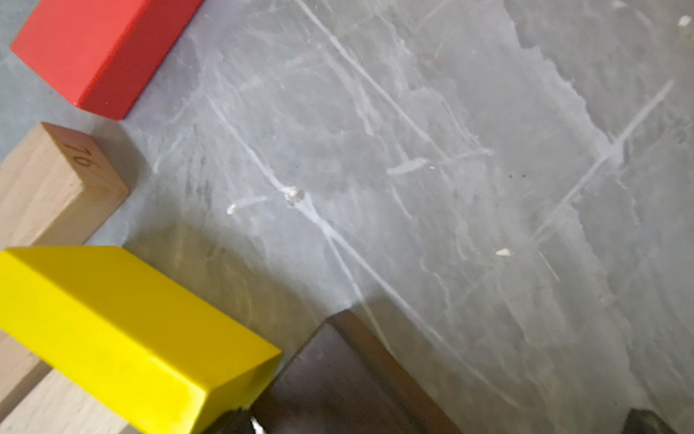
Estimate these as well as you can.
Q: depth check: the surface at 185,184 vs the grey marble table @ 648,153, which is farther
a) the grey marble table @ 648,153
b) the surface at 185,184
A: b)
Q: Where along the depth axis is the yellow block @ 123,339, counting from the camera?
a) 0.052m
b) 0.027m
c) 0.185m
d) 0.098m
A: d)
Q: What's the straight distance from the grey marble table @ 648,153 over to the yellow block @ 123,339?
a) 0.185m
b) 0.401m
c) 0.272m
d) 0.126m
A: d)
